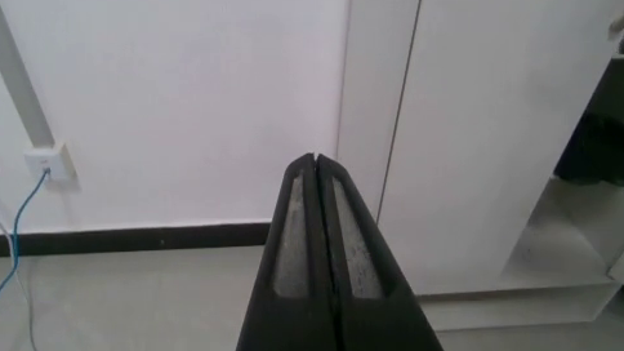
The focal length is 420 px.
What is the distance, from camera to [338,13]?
588 millimetres

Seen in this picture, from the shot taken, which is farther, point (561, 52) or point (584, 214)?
point (584, 214)

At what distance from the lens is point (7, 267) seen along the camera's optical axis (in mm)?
727

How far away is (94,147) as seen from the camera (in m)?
0.647

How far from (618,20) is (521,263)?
1.351 ft

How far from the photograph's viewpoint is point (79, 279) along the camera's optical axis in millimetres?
726

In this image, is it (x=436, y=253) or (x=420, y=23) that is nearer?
(x=420, y=23)

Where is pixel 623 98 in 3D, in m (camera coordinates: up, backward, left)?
(0.112, -0.652, -0.455)

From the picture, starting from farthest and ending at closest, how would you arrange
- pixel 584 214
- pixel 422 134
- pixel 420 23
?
pixel 584 214 → pixel 422 134 → pixel 420 23

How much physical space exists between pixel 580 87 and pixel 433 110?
0.501 feet

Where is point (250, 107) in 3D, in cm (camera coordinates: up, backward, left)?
(10.4, -64.9, 9.7)

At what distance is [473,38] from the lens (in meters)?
0.394

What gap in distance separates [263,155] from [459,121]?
34.6 cm

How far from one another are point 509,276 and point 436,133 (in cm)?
35.5

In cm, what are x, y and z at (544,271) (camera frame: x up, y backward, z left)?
(-15.3, -69.2, -36.8)

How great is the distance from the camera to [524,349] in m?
0.724

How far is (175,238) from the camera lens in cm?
76.8

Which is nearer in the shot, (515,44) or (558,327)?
(515,44)

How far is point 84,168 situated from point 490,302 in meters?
0.736

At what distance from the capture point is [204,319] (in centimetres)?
69.5

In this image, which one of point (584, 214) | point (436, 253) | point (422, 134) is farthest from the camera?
point (584, 214)

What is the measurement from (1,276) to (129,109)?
1.361ft

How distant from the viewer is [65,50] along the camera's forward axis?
0.558 metres
